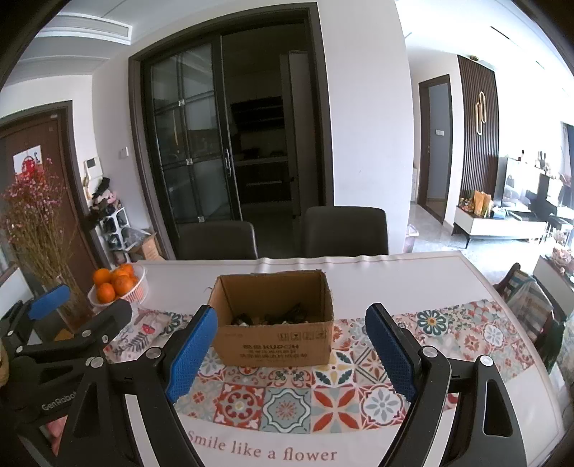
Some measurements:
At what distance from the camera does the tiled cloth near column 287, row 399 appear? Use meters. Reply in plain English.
Roughly 0.359 meters from the viewpoint.
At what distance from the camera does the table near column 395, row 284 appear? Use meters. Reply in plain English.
Roughly 0.628 meters from the viewpoint.
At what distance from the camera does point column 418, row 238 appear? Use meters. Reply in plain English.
Roughly 2.334 meters from the viewpoint.
